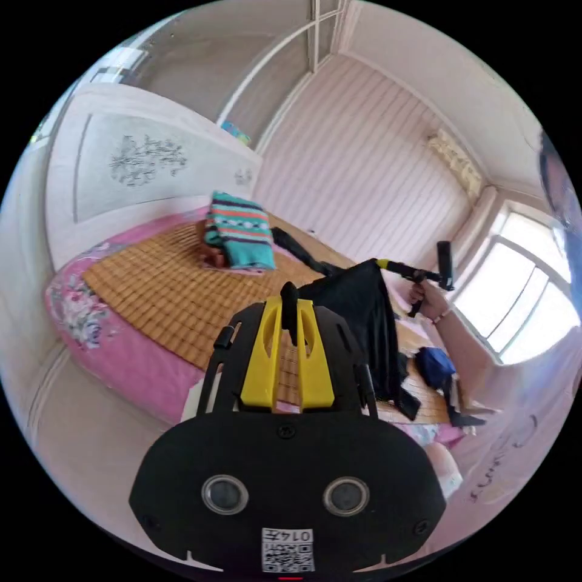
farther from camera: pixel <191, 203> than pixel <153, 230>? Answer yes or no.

yes

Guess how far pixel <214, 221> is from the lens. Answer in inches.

18.6 inches

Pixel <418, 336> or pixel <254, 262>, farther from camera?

pixel <418, 336>

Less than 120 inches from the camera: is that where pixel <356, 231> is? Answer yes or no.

yes

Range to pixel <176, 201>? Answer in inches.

22.8 inches

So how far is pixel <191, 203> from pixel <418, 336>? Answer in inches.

68.2 inches

